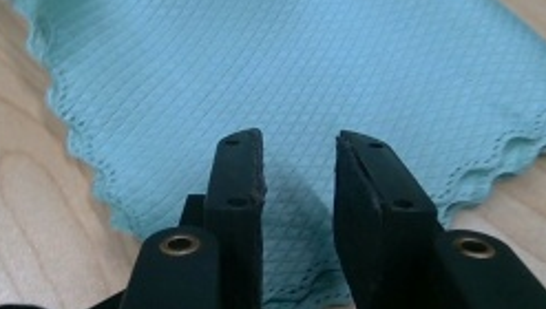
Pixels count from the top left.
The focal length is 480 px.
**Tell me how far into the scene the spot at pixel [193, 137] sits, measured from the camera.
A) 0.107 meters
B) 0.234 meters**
A

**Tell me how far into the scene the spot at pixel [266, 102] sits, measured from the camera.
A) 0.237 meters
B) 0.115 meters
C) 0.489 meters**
B

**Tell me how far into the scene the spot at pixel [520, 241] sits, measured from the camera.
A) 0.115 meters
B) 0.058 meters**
A

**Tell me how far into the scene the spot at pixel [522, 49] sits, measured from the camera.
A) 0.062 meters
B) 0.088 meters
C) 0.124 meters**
C

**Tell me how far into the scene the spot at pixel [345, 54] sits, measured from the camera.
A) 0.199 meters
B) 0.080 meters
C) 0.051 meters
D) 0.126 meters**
D

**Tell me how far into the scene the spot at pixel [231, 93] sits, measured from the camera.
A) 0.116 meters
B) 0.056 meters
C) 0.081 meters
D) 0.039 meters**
A

